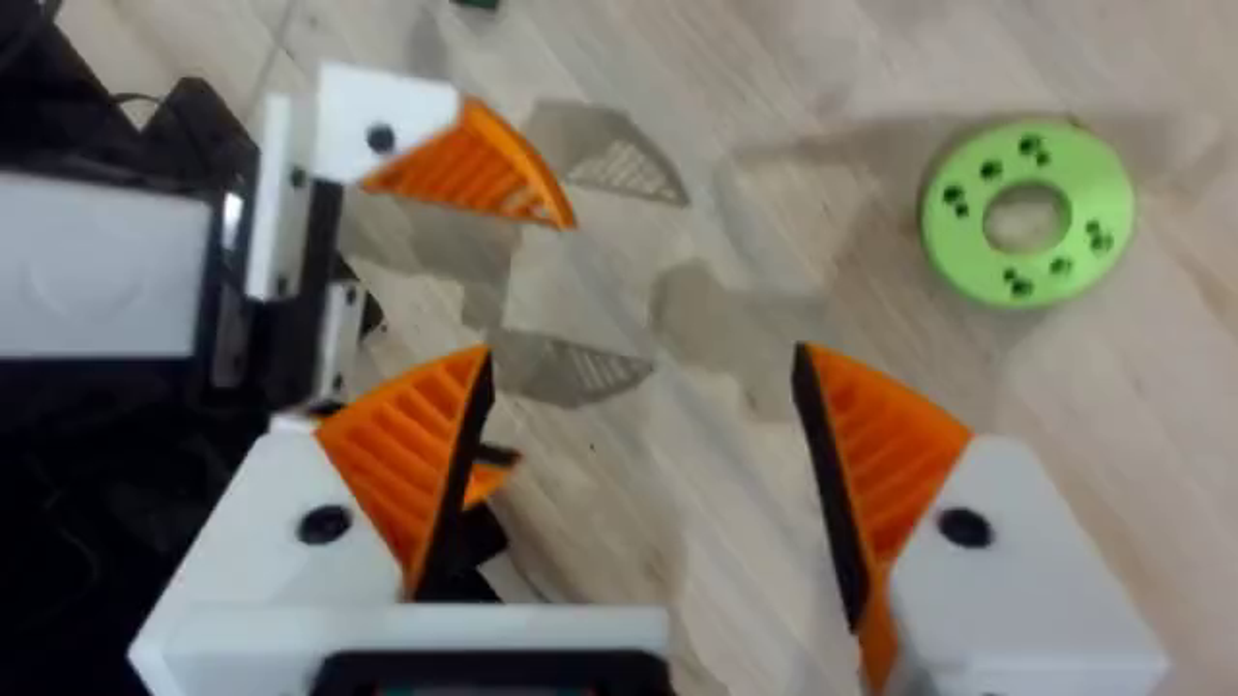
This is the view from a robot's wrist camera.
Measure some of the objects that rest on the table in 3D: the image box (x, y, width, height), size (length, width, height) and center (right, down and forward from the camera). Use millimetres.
1. green ring: [921, 122, 214, 185], [88, 86, 21], [195, -65, 340] mm

